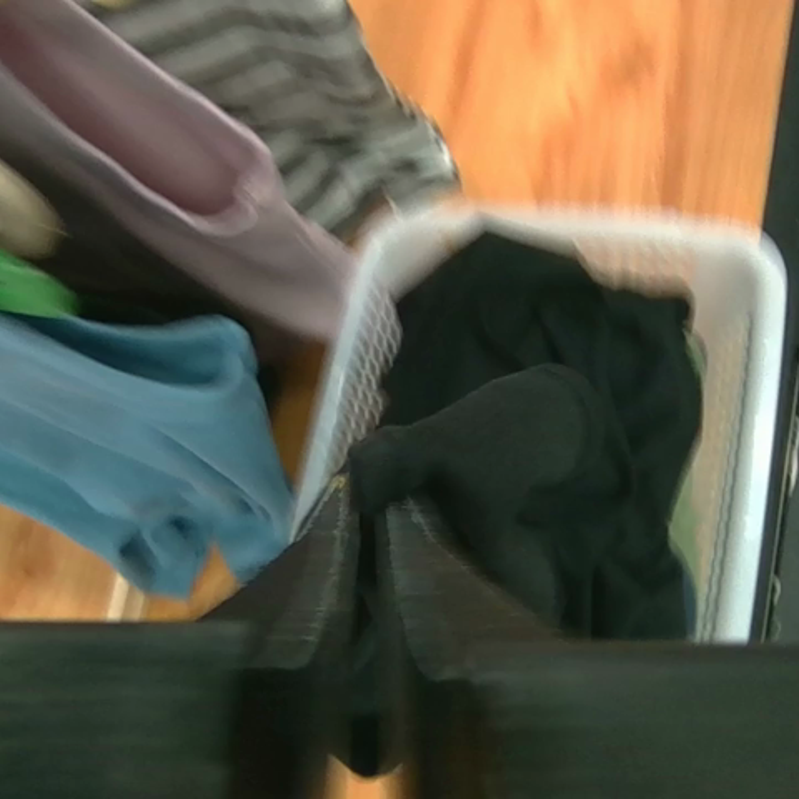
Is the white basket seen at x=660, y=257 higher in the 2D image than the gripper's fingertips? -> Yes.
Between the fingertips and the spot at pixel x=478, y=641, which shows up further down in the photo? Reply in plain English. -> The spot at pixel x=478, y=641 is further down in the photo.
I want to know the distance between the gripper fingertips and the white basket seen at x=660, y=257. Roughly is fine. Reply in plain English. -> The white basket sits 0.37 m from the gripper's fingertips.
